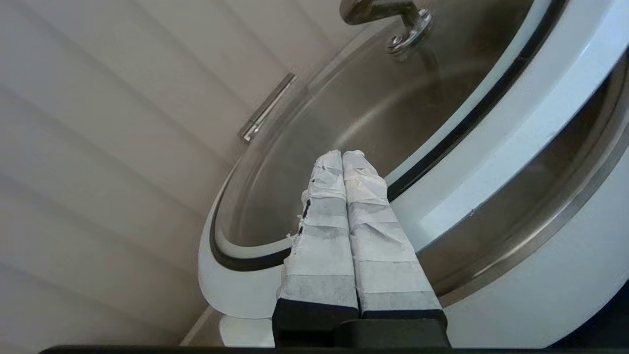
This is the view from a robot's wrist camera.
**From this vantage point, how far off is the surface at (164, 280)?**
The camera is 429 mm from the surface at (164, 280).

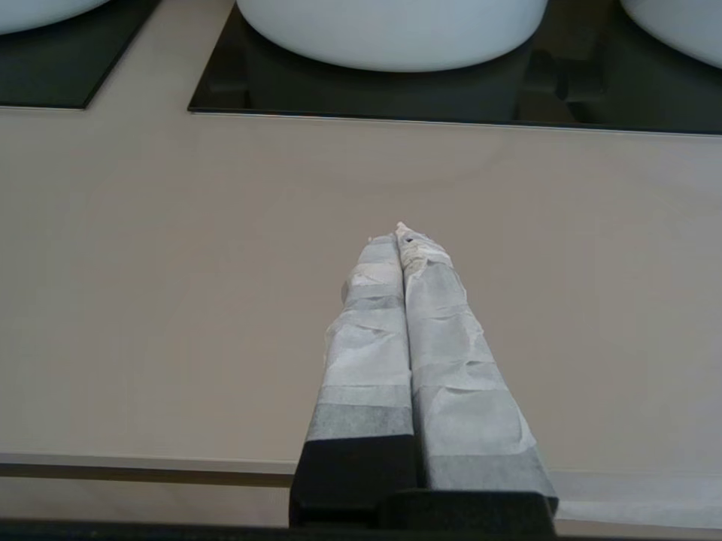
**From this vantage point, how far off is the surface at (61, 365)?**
The camera is 249 mm from the surface at (61, 365).

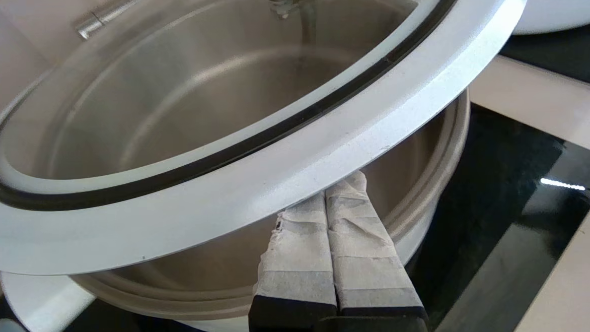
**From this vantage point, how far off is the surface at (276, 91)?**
The camera is 372 mm from the surface at (276, 91).

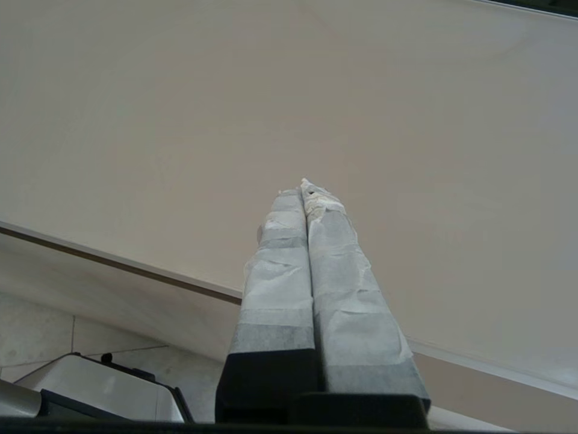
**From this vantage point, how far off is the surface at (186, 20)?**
The camera is 283 mm from the surface at (186, 20).

